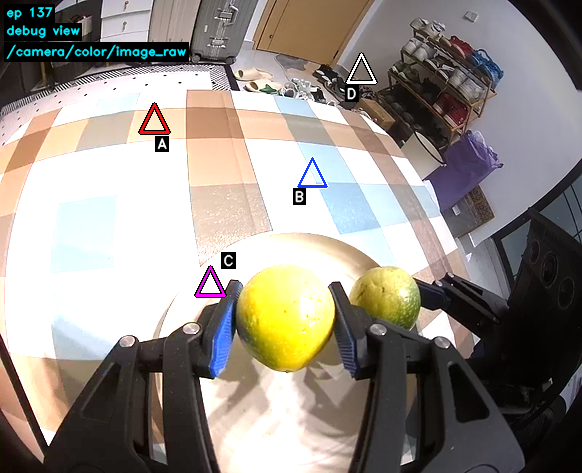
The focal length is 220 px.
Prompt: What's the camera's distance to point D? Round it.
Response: ~178 centimeters

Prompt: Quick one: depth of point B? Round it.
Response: ~25 centimeters

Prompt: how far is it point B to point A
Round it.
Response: ~20 centimeters

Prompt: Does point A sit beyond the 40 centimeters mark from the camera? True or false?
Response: False

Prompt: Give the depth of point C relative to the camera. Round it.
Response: ~13 centimeters

